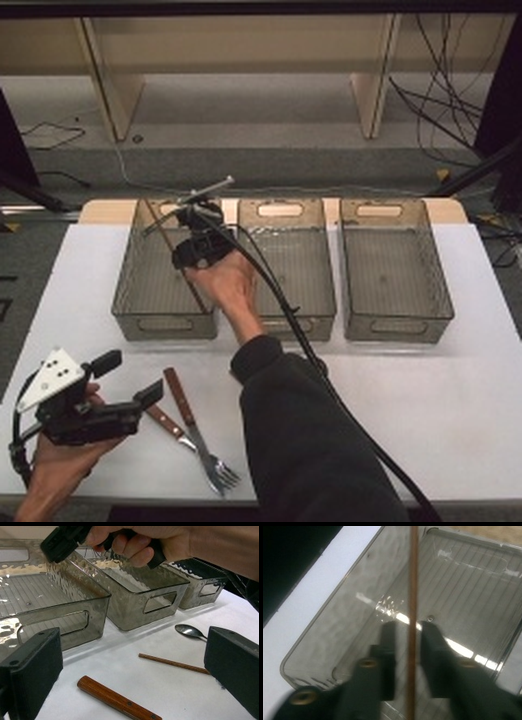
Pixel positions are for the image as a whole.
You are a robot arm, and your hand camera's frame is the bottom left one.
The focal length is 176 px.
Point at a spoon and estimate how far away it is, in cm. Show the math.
Location: (190, 631)
Opposite edges: (174, 626), (203, 635)
Size in pixels = √((203 − 174)² + (635 − 626)²) = 30 px
Actual size ≈ 5.5 cm
Depth = focal length × actual size ÷ size in pixels = 176 × 5.5 ÷ 30 = 32.3 cm
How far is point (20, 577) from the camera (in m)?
0.38
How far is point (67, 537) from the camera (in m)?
0.20
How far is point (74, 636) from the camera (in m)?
0.24
